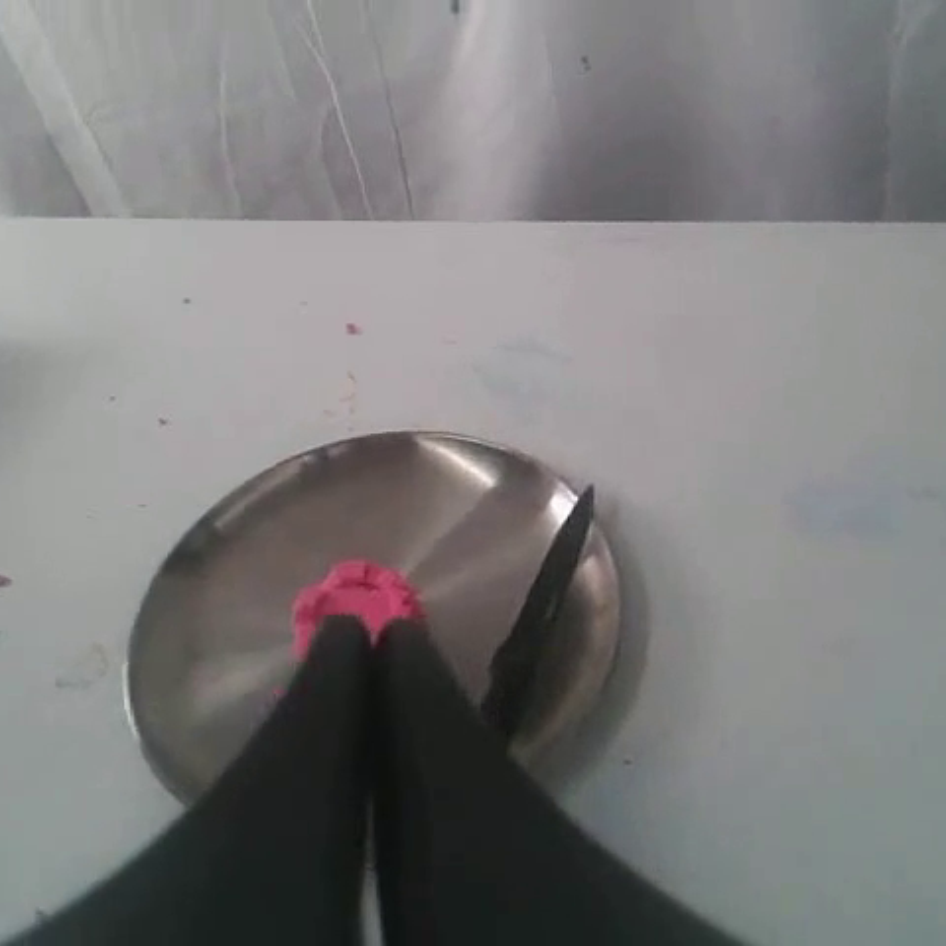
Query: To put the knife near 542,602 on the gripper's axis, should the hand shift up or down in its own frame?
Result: down
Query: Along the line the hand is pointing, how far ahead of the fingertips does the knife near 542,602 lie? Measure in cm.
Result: approximately 34.3 centimetres
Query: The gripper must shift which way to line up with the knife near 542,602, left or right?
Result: right
